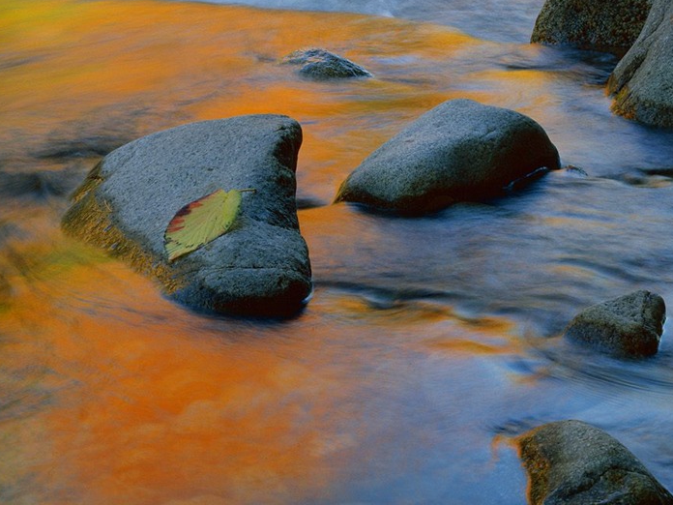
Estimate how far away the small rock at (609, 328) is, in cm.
256.1
